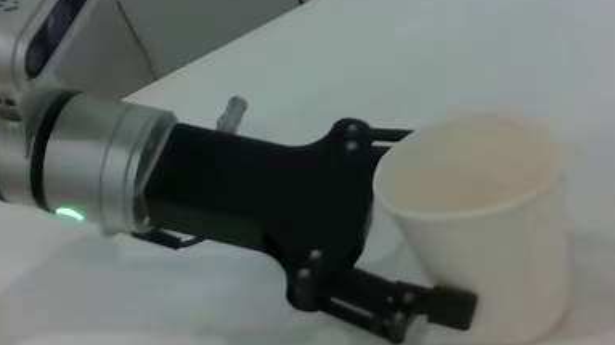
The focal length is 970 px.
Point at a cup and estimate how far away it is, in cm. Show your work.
Position in the image: (472, 186)
Endpoints: (440, 126), (560, 317)
Size in pixels = √((560 - 440)² + (317 - 126)²) = 226 px
Real size ≈ 9.4 cm
Depth = focal length · real size / size in pixels = 970 · 9.4 / 226 = 40.3 cm
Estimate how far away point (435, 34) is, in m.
0.66
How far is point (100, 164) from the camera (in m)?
0.39
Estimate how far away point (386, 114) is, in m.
0.59
